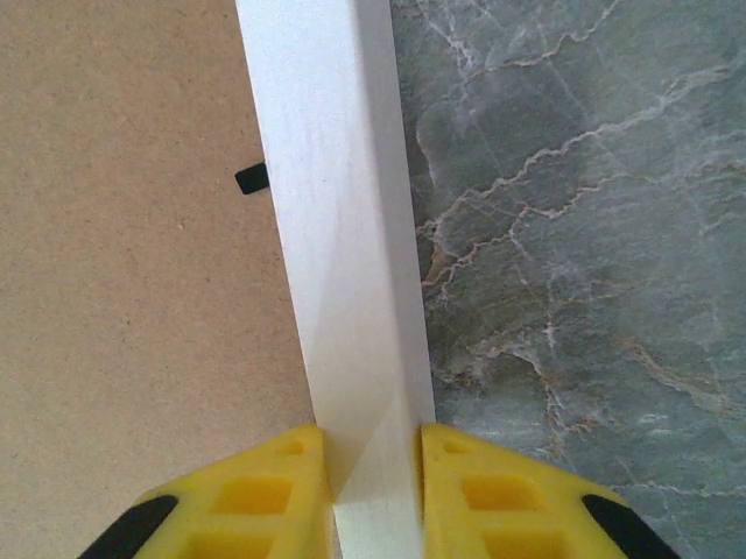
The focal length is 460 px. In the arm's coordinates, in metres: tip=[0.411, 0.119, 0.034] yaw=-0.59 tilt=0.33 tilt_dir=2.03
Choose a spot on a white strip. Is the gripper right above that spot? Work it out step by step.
White strip: pixel (322, 63)
Spot straight below the gripper: (379, 446)
Error right in the image ≈ -0.007 m
Error up in the image ≈ 0.072 m
Image right, in the arm's axes = (cos(yaw), sin(yaw)) = (cos(-0.59), sin(-0.59)) = (0.831, -0.556)
Image up, in the arm's axes = (-sin(yaw), cos(yaw)) = (0.556, 0.831)
Move = error right × image right + error up × image up = -0.007 × (0.831, -0.556) + 0.072 × (0.556, 0.831) = (0.034, 0.064) m
Target = tip + move = (0.411, 0.119) + (0.034, 0.064) = (0.445, 0.183) m
Length of the move = √(0.034² + 0.064²) = 0.072 m
Lined up (within 0.02 m)? 0.072 ≥ 0.02, so no
